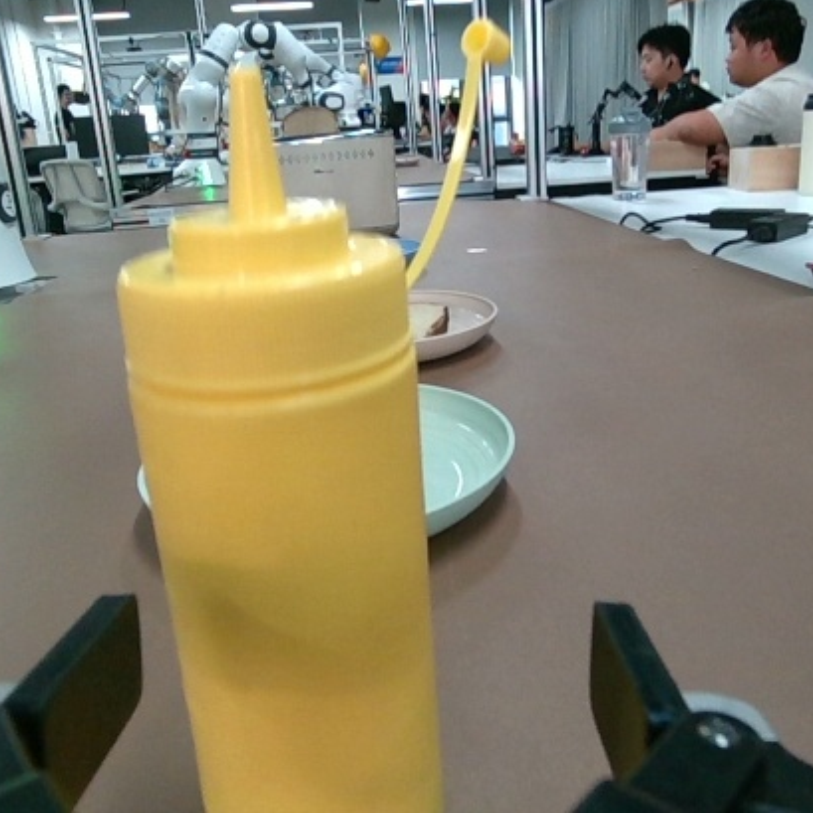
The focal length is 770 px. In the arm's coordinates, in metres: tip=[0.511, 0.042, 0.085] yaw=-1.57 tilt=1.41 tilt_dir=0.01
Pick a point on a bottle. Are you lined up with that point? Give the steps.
Bottle: at (267, 326)
Where the gripper would land if lowered straight down: (373, 619)
Offset right in the picture ≈ -0.012 m
Offset up in the picture ≈ -0.005 m (measured in the arm's xy plane; from this camera angle, the point appears above the landing spot)
Picture right, in the arm's axes = (cos(yaw), sin(yaw)) = (cos(-1.57), sin(-1.57)) = (0.001, -1.000)
Picture up, in the arm's axes = (-sin(yaw), cos(yaw)) = (1.000, 0.001)
Move = offset right × picture right + offset up × picture up = -0.012 × (0.001, -1.000) + (-0.005) × (1.000, 0.001) = (-0.005, 0.012) m
New position = tip + move = (0.511, 0.042) + (-0.005, 0.012) = (0.506, 0.054) m
Distance to move = √((-0.005)² + 0.012²) = 0.013 m
Lined up (within 0.02 m)? 0.013 < 0.02, so yes
